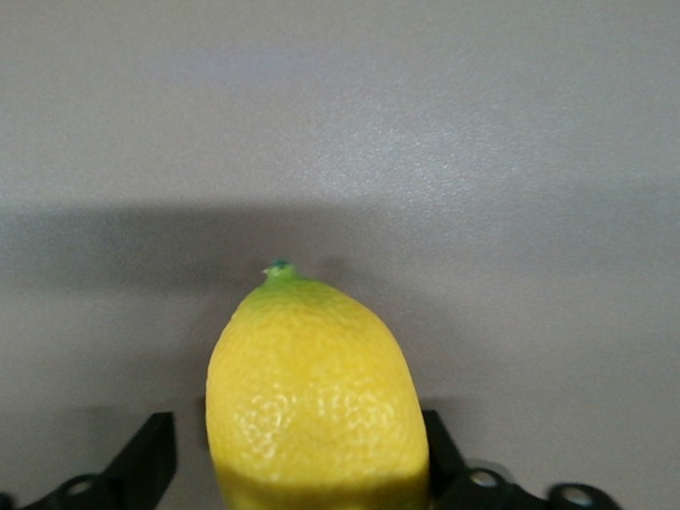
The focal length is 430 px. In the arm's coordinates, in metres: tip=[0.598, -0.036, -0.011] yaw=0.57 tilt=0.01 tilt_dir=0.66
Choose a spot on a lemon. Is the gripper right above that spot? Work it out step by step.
Lemon: at (317, 407)
Spot straight below the gripper: (296, 419)
Offset right in the picture ≈ 0.008 m
Offset up in the picture ≈ 0.031 m
Picture right, in the arm's axes = (cos(yaw), sin(yaw)) = (cos(0.57), sin(0.57)) = (0.842, 0.540)
Picture up, in the arm's axes = (-sin(yaw), cos(yaw)) = (-0.540, 0.842)
Move = offset right × picture right + offset up × picture up = 0.008 × (0.842, 0.540) + 0.031 × (-0.540, 0.842) = (-0.010, 0.030) m
Target = tip + move = (0.598, -0.036) + (-0.010, 0.030) = (0.588, -0.006) m
Distance to move = √((-0.010)² + 0.030²) = 0.032 m
Lined up (within 0.02 m)? 0.032 ≥ 0.02, so no
